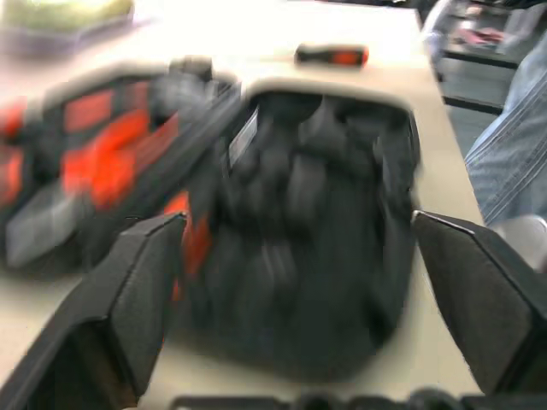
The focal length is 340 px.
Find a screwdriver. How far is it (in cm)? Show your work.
Pixel: (348, 55)
Edges: (295, 55), (367, 56)
Size in pixels = sqrt((367 - 295)^2 + (56 - 55)^2) = 72 px
Physical size ≈ 9.2 cm
Distance from the camera = focal length * physical size / size in pixels = 340 * 9.2 / 72 = 43.4 cm
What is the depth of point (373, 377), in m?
0.136
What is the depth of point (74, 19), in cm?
47.3
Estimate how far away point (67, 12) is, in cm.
46.7
